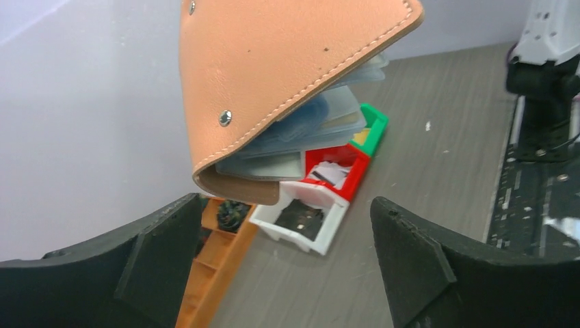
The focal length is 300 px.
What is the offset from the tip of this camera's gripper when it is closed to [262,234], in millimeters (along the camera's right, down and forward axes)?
(-64, 147, 563)

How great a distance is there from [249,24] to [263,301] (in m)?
0.576

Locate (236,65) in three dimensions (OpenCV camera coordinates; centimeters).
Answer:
(-2.2, -4.1, 12.1)

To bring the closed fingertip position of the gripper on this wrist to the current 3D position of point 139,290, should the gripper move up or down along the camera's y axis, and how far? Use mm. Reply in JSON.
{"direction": "down", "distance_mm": 20}

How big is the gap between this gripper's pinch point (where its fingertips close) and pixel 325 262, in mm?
469

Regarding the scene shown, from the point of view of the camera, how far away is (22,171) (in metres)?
0.603

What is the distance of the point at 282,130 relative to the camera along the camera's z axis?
4.95 inches

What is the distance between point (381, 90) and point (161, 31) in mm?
625

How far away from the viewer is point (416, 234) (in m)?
0.095

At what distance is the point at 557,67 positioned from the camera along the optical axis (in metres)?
0.424

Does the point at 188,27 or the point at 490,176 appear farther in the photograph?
the point at 490,176

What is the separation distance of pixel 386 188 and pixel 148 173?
60.4 cm

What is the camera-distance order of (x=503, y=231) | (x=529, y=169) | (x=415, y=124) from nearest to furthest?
(x=503, y=231), (x=529, y=169), (x=415, y=124)

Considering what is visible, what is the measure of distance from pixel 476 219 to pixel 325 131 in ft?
1.548

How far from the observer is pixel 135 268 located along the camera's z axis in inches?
3.36

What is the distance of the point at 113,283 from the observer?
7.5 cm

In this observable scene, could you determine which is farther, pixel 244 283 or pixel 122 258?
pixel 244 283

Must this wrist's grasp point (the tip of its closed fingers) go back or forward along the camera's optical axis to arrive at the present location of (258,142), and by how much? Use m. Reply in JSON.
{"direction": "back", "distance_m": 0.021}

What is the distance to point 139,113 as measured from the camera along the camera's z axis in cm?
75.9

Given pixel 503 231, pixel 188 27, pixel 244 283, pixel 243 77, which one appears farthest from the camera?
pixel 244 283

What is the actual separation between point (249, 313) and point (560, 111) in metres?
0.666

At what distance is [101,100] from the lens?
0.696 m

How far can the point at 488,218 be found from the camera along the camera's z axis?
1.578 ft

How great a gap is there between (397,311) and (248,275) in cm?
58.9

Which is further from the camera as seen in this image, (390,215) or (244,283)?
(244,283)

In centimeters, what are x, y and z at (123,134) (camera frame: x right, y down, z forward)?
(-41.6, -7.7, 73.6)

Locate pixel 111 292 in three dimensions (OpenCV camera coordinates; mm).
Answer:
(-45, 32, 74)
